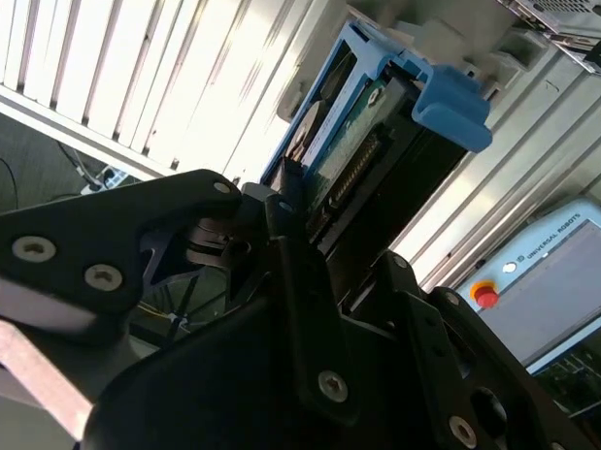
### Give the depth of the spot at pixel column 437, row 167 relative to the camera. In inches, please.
4.2 inches

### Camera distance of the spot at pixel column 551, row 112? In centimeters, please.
45.0 centimeters

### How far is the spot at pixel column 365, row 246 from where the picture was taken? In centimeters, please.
12.3 centimeters

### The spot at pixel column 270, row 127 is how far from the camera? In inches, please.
18.7 inches

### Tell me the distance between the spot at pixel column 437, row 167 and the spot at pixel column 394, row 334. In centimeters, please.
4.7 centimeters

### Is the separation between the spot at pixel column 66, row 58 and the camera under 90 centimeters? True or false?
true

